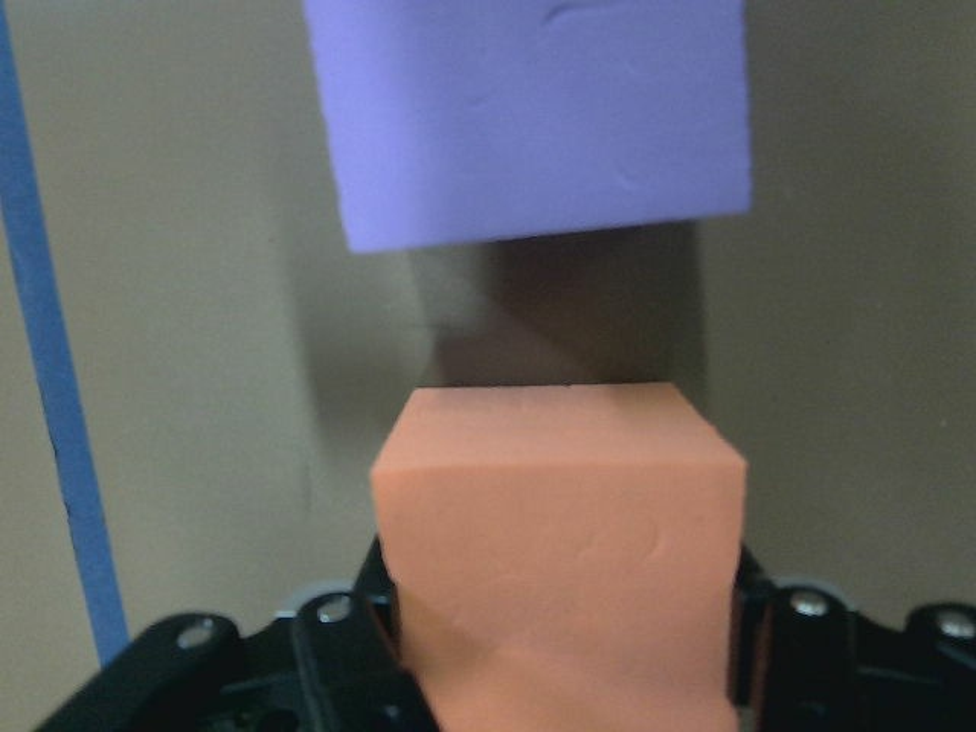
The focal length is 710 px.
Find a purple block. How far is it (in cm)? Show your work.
Position in the image: (485, 118)
Opposite edges: (328, 126), (746, 109)
Span in the image = sqrt((746 - 328)**2 + (126 - 109)**2) = 418 px
Physical span ~ 6.0 cm
Depth = focal length * physical span / span in the image = 710 * 6.0 / 418 = 10.2 cm
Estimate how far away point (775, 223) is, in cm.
15.6
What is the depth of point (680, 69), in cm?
9.9
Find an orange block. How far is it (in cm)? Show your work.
Position in the image: (560, 522)
Opposite edges: (386, 558), (737, 558)
Span in the image = 737 - 386 = 351 px
Physical span ~ 5.9 cm
Depth = focal length * physical span / span in the image = 710 * 5.9 / 351 = 11.9 cm
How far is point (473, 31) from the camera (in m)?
0.10
